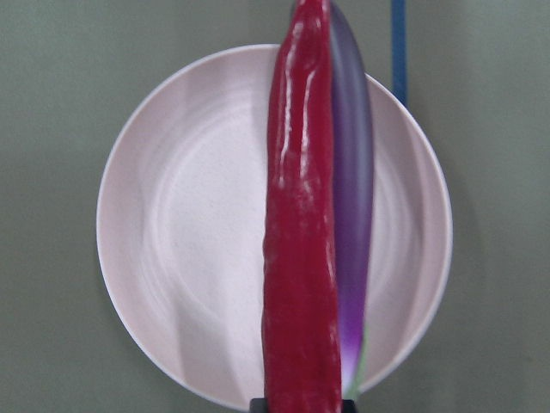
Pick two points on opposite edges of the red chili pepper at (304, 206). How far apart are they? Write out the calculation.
Real span ≈ 2.8 cm
Endpoints: (267, 208), (332, 206)
Apparent span = √((332 - 267)² + (208 - 206)²) = 65 px
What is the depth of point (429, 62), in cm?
27.4
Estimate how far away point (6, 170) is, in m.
0.319
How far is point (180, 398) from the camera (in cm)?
28.6
